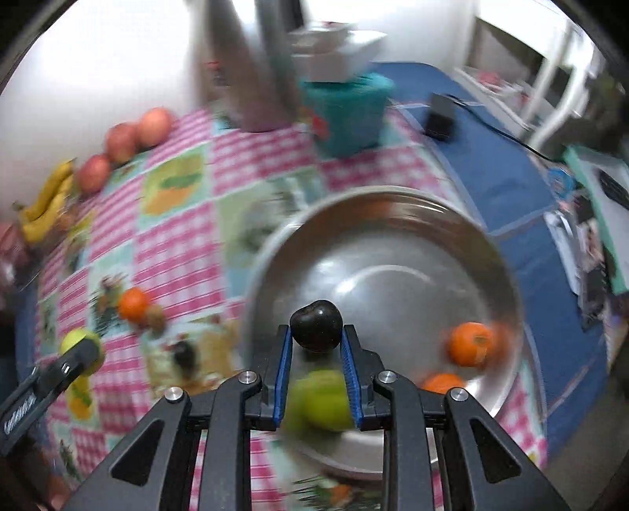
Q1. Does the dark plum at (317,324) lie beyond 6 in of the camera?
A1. no

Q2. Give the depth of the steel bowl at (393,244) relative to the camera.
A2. about 8.1 in

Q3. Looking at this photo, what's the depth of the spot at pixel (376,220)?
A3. about 8.0 in

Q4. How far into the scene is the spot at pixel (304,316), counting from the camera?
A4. about 4.5 in

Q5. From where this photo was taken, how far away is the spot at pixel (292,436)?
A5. about 5.4 in

